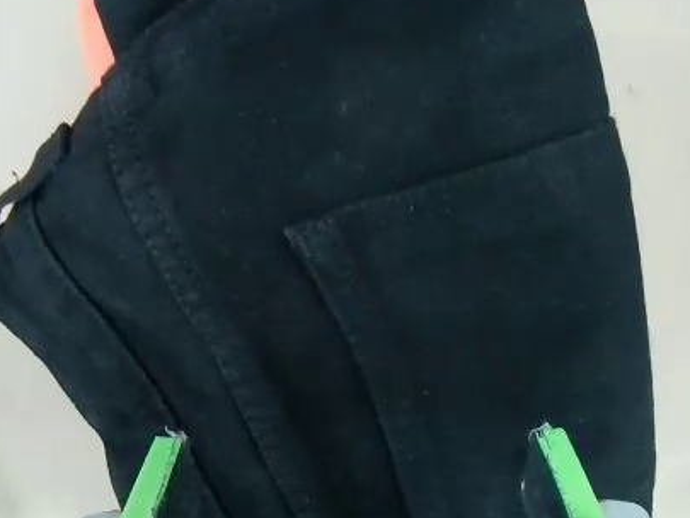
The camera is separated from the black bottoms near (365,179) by 14.4cm.
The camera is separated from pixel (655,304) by 24.4cm.
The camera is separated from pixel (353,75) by 13.7cm.
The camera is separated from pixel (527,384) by 15.7cm.
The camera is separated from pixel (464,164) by 14.2cm.
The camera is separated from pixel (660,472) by 26.7cm.
